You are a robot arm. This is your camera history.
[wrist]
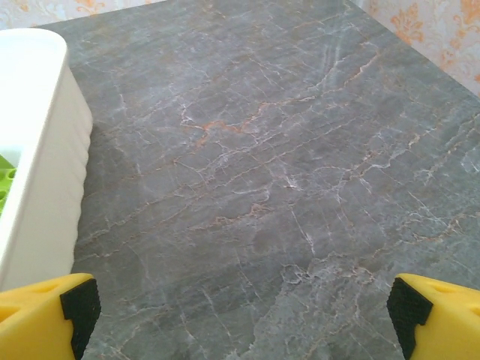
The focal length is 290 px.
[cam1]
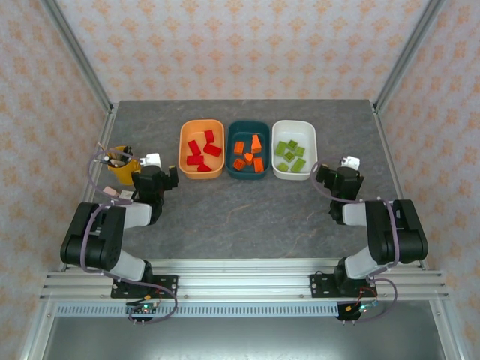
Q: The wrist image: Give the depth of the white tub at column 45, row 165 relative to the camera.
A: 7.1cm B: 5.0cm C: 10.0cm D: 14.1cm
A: D: 14.1cm
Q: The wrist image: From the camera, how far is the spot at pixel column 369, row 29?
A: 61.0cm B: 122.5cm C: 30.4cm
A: C: 30.4cm
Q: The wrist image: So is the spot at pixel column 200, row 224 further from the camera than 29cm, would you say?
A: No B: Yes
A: A: No
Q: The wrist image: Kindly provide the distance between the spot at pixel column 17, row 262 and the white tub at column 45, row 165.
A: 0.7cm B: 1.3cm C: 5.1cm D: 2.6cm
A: C: 5.1cm
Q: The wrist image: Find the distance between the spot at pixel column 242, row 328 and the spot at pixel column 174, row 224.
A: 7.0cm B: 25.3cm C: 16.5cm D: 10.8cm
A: A: 7.0cm
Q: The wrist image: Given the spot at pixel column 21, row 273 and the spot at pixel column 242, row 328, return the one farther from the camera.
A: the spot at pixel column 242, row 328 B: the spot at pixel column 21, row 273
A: A: the spot at pixel column 242, row 328
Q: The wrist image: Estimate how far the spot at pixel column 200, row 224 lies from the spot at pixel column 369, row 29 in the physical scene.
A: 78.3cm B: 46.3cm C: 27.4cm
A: C: 27.4cm
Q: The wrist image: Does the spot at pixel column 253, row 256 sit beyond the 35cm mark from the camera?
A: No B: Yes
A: A: No
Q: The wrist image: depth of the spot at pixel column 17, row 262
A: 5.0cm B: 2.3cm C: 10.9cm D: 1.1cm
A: C: 10.9cm
